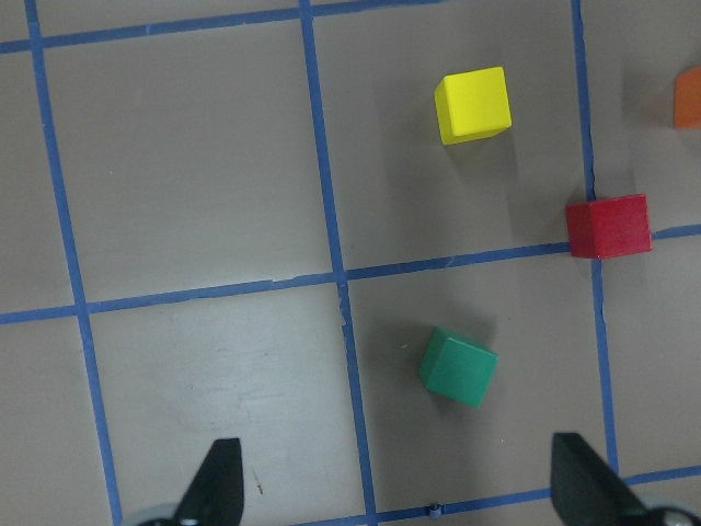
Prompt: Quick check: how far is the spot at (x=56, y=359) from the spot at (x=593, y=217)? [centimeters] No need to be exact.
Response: The distance is about 50 centimeters.

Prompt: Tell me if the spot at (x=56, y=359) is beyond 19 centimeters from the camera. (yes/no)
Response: Yes

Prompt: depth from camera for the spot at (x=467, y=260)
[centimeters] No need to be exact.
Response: 48 centimeters, roughly.

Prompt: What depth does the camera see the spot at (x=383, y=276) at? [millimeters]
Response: I'd say 475 millimeters.

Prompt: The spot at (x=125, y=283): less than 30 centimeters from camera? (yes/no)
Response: No

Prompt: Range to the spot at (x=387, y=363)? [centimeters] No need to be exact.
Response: Close to 48 centimeters.

